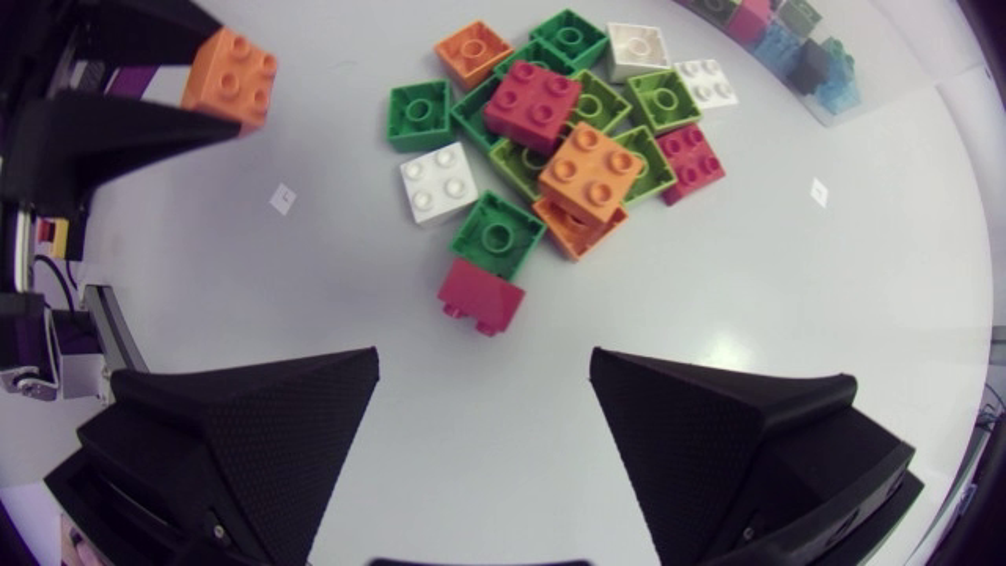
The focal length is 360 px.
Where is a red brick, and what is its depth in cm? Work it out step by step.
Location: (481, 294)
Edge pixels: (444, 281), (513, 316)
Apparent size = sqrt((513 - 444)**2 + (316 - 281)**2) = 77 px
True size ~ 3.1 cm
Depth = focal length * true size / apparent size = 360 * 3.1 / 77 = 14.5 cm
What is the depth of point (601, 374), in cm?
9.6
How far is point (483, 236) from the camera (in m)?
0.157
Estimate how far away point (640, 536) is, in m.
0.150
